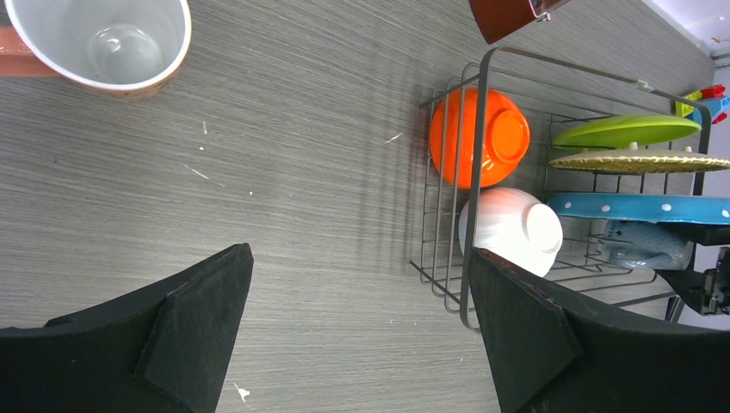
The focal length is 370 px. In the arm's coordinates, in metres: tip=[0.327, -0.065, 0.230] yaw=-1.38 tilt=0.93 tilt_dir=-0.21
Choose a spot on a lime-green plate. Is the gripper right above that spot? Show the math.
Lime-green plate: at (612, 132)
Spot straight below the gripper: (251, 218)
Gap right in the picture ≈ 0.376 m
Gap up in the picture ≈ 0.092 m
Picture right, in the arm's axes = (cos(yaw), sin(yaw)) = (cos(-1.38), sin(-1.38)) = (0.190, -0.982)
Picture up, in the arm's axes = (-sin(yaw), cos(yaw)) = (0.982, 0.190)
Move = gap right × picture right + gap up × picture up = 0.376 × (0.190, -0.982) + 0.092 × (0.982, 0.190) = (0.162, -0.352) m
New position = tip + move = (0.327, -0.065) + (0.162, -0.352) = (0.489, -0.417) m
Length of the move = √(0.162² + (-0.352)²) = 0.387 m
Lined up (within 0.02 m)? 0.387 ≥ 0.02, so no
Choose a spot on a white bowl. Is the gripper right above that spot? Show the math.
White bowl: at (518, 231)
Spot straight below the gripper: (251, 218)
Gap right in the picture ≈ 0.242 m
Gap up in the picture ≈ -0.015 m
Picture right, in the arm's axes = (cos(yaw), sin(yaw)) = (cos(-1.38), sin(-1.38)) = (0.190, -0.982)
Picture up, in the arm's axes = (-sin(yaw), cos(yaw)) = (0.982, 0.190)
Move = gap right × picture right + gap up × picture up = 0.242 × (0.190, -0.982) + (-0.015) × (0.982, 0.190) = (0.031, -0.240) m
New position = tip + move = (0.327, -0.065) + (0.031, -0.240) = (0.358, -0.305) m
Length of the move = √(0.031² + (-0.240)²) = 0.242 m
Lined up (within 0.02 m)? 0.242 ≥ 0.02, so no
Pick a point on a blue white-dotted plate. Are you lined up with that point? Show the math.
Blue white-dotted plate: at (629, 206)
Spot straight below the gripper: (251, 218)
Gap right in the picture ≈ 0.338 m
Gap up in the picture ≈ 0.010 m
Picture right, in the arm's axes = (cos(yaw), sin(yaw)) = (cos(-1.38), sin(-1.38)) = (0.190, -0.982)
Picture up, in the arm's axes = (-sin(yaw), cos(yaw)) = (0.982, 0.190)
Move = gap right × picture right + gap up × picture up = 0.338 × (0.190, -0.982) + 0.010 × (0.982, 0.190) = (0.074, -0.330) m
New position = tip + move = (0.327, -0.065) + (0.074, -0.330) = (0.401, -0.395) m
Length of the move = √(0.074² + (-0.330)²) = 0.338 m
Lined up (within 0.02 m)? 0.338 ≥ 0.02, so no
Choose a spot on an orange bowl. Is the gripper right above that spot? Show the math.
Orange bowl: at (505, 128)
Spot straight below the gripper: (251, 218)
Gap right in the picture ≈ 0.224 m
Gap up in the picture ≈ 0.086 m
Picture right, in the arm's axes = (cos(yaw), sin(yaw)) = (cos(-1.38), sin(-1.38)) = (0.190, -0.982)
Picture up, in the arm's axes = (-sin(yaw), cos(yaw)) = (0.982, 0.190)
Move = gap right × picture right + gap up × picture up = 0.224 × (0.190, -0.982) + 0.086 × (0.982, 0.190) = (0.127, -0.204) m
New position = tip + move = (0.327, -0.065) + (0.127, -0.204) = (0.454, -0.269) m
Length of the move = √(0.127² + (-0.204)²) = 0.240 m
Lined up (within 0.02 m)? 0.240 ≥ 0.02, so no
